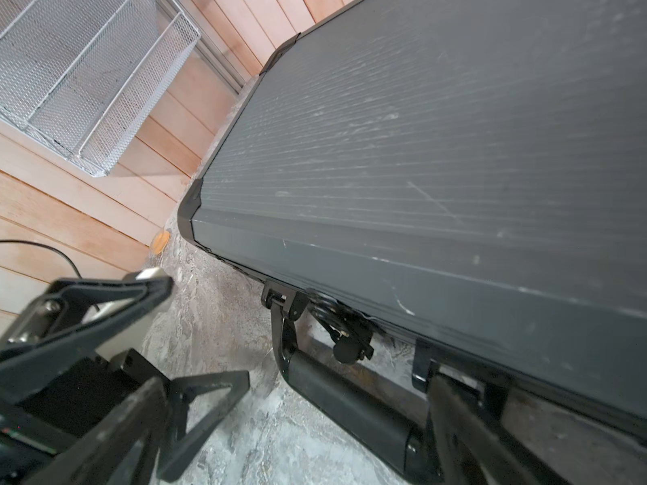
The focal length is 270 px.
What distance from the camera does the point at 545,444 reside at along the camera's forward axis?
0.130m

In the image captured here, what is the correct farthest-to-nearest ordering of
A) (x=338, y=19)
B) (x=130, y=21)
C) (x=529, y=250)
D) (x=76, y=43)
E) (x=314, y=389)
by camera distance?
(x=130, y=21)
(x=76, y=43)
(x=338, y=19)
(x=314, y=389)
(x=529, y=250)

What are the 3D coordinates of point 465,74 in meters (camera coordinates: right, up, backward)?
(0.057, 0.064, -0.114)

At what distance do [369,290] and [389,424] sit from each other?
85mm

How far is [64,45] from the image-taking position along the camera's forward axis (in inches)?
15.82

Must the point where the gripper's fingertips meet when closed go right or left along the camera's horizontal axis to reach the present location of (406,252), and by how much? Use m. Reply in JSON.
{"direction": "right", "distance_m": 0.034}

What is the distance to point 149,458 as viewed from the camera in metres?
0.080

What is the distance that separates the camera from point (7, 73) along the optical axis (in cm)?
35.6

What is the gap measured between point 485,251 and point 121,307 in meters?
0.156

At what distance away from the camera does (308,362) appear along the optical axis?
0.620 ft

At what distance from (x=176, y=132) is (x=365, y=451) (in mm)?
669

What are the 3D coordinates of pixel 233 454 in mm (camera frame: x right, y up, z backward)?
(-74, -160, -216)

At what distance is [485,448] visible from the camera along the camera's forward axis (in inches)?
2.84

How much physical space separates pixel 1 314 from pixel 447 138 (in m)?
0.686

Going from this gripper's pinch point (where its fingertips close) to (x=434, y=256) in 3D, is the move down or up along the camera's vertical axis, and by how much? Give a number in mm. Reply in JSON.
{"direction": "up", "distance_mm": 46}

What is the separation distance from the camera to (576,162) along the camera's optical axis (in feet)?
0.255

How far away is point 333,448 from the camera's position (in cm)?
17.7

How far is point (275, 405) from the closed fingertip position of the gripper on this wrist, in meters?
0.142

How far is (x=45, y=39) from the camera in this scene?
1.264 ft

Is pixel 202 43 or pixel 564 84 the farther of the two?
pixel 202 43

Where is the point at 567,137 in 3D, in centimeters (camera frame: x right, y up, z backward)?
(6.8, 2.8, -8.2)

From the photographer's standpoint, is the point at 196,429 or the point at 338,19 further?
the point at 338,19

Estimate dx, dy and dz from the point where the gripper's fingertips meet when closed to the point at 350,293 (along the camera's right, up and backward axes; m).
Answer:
(0.018, 0.031, -0.014)

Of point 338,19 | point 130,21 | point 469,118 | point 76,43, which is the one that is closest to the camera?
point 469,118

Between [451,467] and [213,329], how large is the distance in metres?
0.276

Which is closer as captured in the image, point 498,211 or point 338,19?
point 498,211
